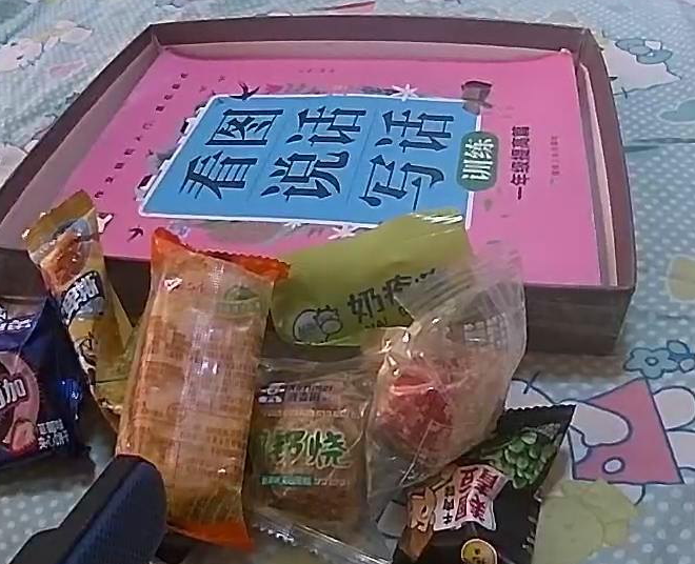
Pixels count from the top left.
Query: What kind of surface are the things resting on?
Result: A pale, dotted cloth with cartoon prints
Query: What's the camera's distance to the shallow brown box at <614, 189>? Measure in cm. Leave out the unit.
Result: 27.1
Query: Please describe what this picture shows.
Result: Several wrapped snacks are grouped in front of a shallow open box. A pink book with a blue title panel and Chinese writing lies inside the box. A dark gripper tip shows at the bottom left.
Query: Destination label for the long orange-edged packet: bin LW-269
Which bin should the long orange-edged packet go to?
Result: It should go to bin LW-269.
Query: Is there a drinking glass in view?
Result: No, there isn't.
